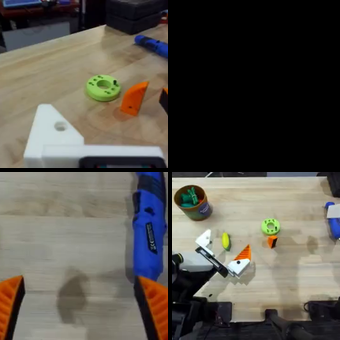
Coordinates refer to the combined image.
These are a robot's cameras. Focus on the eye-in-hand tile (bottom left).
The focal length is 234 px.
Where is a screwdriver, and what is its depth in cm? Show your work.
Location: (149, 219)
Endpoints: (133, 219), (165, 219)
Apparent span = 165 - 133 = 32 px
True span ≈ 5.1 cm
Depth = focal length * true span / apparent span = 234 * 5.1 / 32 = 37.3 cm
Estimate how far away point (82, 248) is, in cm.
40.7
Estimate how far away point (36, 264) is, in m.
0.41
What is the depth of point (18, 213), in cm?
41.6
